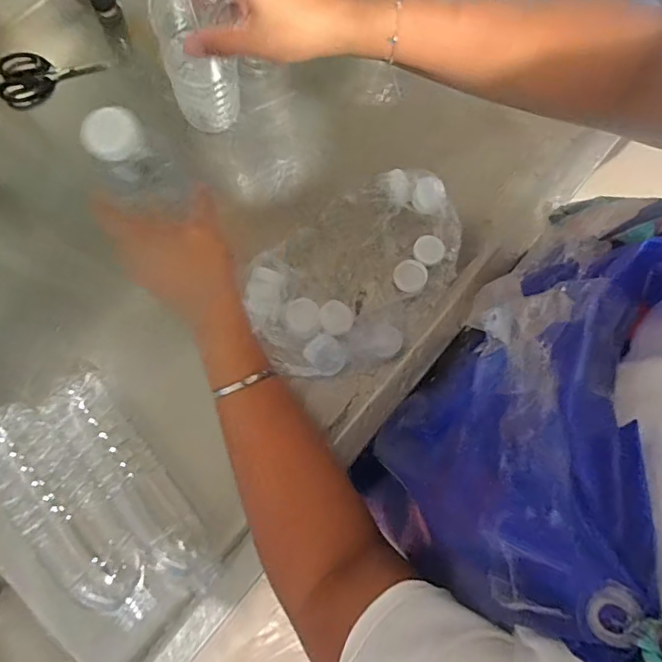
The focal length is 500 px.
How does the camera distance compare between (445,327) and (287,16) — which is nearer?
(287,16)

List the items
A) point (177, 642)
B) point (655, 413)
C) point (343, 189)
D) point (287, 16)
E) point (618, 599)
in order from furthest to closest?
point (343, 189) → point (177, 642) → point (287, 16) → point (655, 413) → point (618, 599)

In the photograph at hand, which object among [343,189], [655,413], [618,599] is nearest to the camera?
[618,599]

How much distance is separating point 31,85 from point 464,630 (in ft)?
2.039

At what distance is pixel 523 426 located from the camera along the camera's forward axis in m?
0.223

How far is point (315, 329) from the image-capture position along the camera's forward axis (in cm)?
47.6

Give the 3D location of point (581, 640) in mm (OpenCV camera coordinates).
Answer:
(80, 98, 170)

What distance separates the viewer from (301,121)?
20.86 inches

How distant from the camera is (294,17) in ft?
1.102

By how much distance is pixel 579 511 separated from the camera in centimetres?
18.4

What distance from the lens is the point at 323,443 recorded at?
1.564ft

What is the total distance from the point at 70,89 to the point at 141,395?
15.31 inches

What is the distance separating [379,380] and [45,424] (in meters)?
0.298

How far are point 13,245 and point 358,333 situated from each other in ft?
1.589

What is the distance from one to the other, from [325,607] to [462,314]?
29.4cm

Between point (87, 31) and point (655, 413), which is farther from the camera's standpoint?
point (87, 31)

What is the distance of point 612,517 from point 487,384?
0.093 m

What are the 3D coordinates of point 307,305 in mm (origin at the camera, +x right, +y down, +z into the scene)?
(-23, -26, 478)

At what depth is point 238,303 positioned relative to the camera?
37.5 cm

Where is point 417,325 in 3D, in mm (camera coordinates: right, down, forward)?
(84, -7, 490)

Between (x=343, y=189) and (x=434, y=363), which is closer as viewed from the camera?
(x=434, y=363)

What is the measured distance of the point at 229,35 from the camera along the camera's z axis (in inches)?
13.51

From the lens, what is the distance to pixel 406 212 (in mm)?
517
